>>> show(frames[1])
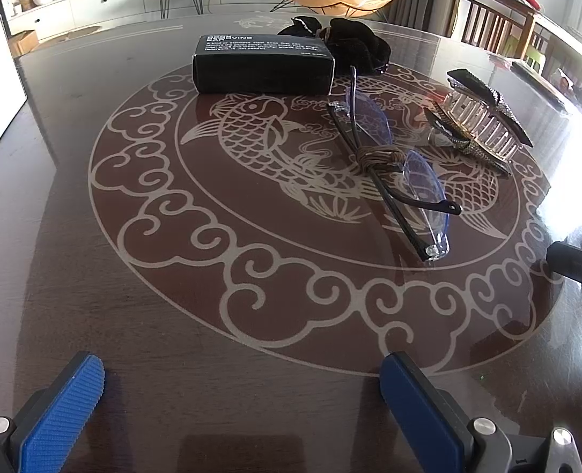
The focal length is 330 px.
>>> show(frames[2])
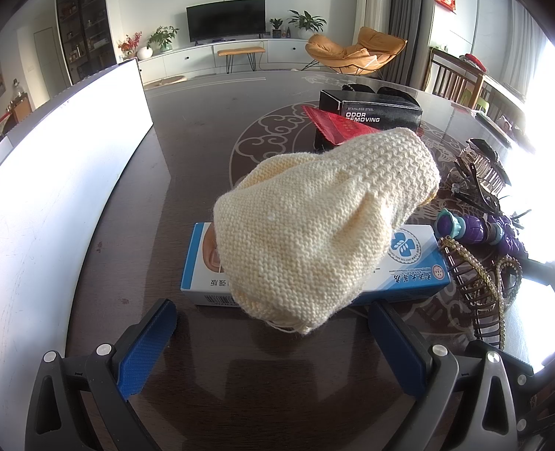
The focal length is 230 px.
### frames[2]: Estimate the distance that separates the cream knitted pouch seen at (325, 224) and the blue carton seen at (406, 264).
~7.5 centimetres

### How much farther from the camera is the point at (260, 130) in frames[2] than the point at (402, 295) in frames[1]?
10.2 centimetres

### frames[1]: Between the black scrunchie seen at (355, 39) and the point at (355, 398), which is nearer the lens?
The point at (355, 398)

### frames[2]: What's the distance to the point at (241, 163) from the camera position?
~20.3 centimetres

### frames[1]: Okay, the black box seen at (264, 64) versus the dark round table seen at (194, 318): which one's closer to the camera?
The dark round table

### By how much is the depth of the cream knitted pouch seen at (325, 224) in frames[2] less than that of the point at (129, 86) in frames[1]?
18.5 centimetres

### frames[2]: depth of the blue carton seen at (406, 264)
~11.2 centimetres

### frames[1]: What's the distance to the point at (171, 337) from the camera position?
~12.0 centimetres

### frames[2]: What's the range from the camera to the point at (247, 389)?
~9.4 centimetres

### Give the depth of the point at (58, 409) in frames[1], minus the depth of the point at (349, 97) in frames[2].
-9.9 centimetres

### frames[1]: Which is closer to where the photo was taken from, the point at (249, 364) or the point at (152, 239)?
The point at (249, 364)

